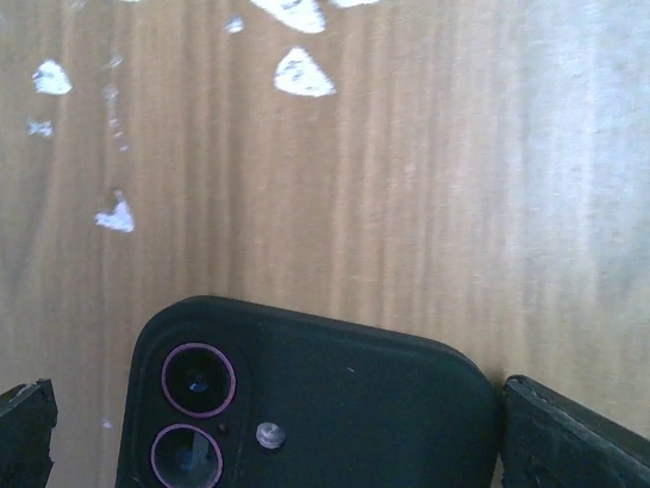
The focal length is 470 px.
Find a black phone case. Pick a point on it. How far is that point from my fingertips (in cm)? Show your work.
Where the fingertips would meet: at (271, 410), depth ≈ 9.5 cm
Black phone case: at (389, 415), depth ≈ 9.3 cm
Ahead = object depth - fingertip depth = 9.3 - 9.5 = -0.2 cm
Right of the fingertips ≈ 2.4 cm
Down from the fingertips ≈ 0.0 cm
Total distance = √(ahead² + right² + down²) = √((-0.2)² + 2.4² + 0.0²) = 2.4 cm
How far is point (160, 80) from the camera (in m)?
0.104
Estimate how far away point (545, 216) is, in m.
0.093
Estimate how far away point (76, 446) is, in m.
0.116
